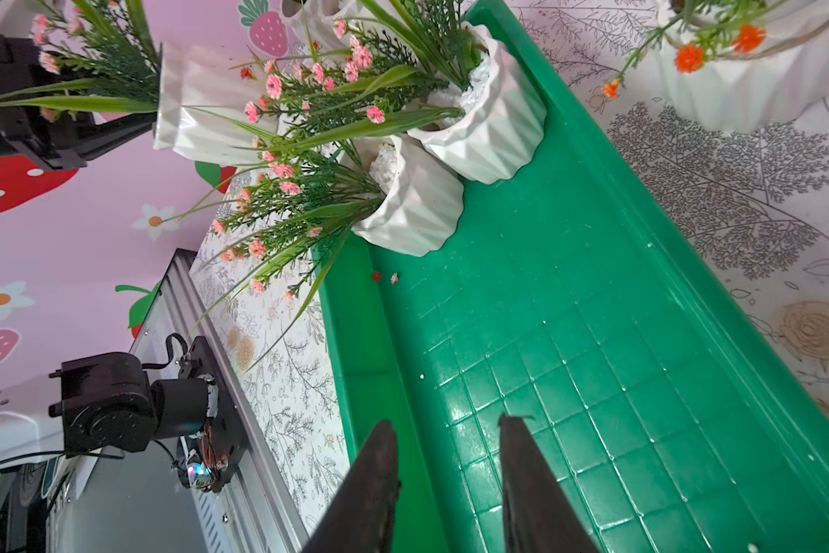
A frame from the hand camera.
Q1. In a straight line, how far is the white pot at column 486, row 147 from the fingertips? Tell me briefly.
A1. Around 20.5 centimetres to the white pot at column 486, row 147.

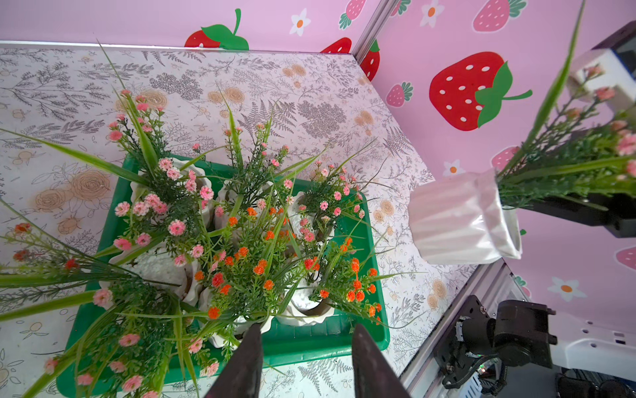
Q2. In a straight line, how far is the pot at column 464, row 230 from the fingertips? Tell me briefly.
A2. Around 18.2 centimetres to the pot at column 464, row 230.

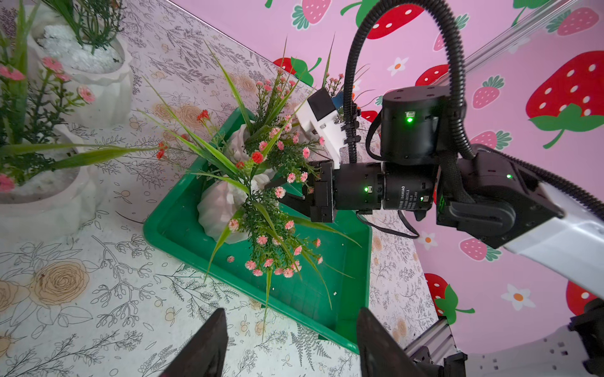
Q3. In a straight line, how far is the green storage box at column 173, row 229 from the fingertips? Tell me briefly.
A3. Around 24.5 centimetres to the green storage box.

